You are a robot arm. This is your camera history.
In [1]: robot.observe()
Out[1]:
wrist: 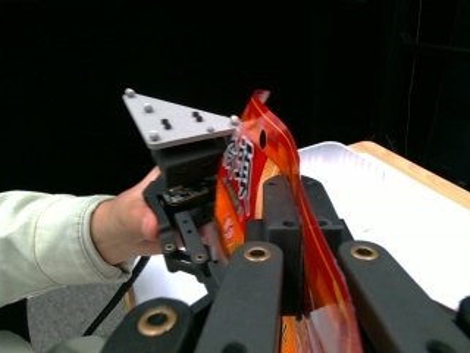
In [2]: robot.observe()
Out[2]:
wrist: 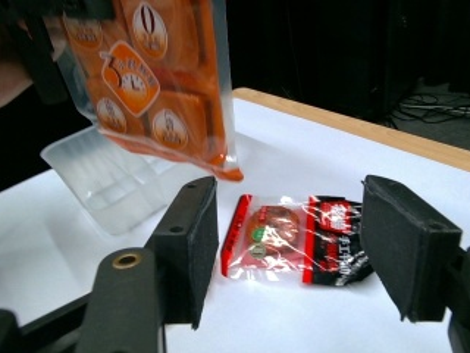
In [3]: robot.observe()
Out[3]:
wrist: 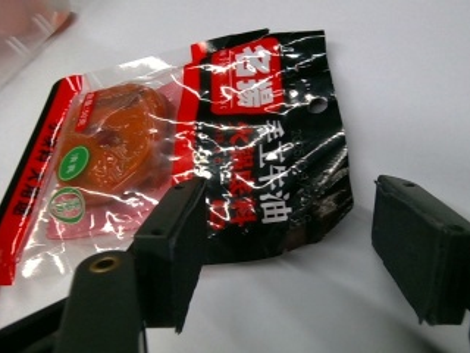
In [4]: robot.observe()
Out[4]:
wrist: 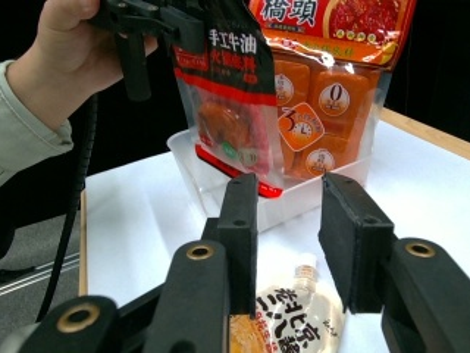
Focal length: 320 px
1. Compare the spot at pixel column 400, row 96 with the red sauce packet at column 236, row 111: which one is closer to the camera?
red sauce packet at column 236, row 111
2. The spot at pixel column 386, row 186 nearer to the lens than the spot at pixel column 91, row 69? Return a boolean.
False
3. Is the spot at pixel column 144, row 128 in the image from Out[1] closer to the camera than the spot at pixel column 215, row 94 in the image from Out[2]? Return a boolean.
True
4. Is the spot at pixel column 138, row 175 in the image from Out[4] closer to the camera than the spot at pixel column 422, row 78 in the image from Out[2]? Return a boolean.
True
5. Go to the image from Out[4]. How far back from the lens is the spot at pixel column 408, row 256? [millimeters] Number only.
64
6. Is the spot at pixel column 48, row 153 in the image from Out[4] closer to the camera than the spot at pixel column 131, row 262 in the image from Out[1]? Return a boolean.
False
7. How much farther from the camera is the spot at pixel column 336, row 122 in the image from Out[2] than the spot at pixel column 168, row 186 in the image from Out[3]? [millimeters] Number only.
414
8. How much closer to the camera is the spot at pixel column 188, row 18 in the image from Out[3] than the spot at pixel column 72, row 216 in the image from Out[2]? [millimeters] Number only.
254
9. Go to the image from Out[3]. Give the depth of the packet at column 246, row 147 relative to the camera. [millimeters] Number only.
128
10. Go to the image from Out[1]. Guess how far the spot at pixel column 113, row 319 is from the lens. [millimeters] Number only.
1188
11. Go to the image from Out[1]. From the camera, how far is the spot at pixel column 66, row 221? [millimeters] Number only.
299
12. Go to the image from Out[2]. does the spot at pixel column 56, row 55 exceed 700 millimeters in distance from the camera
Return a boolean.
False
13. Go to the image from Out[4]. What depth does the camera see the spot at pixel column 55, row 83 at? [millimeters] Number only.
324
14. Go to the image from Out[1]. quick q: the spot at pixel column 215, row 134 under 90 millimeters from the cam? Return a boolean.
False
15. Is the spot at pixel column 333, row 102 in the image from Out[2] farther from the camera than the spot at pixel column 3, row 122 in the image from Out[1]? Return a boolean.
True
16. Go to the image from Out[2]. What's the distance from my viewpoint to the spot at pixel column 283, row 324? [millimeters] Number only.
272
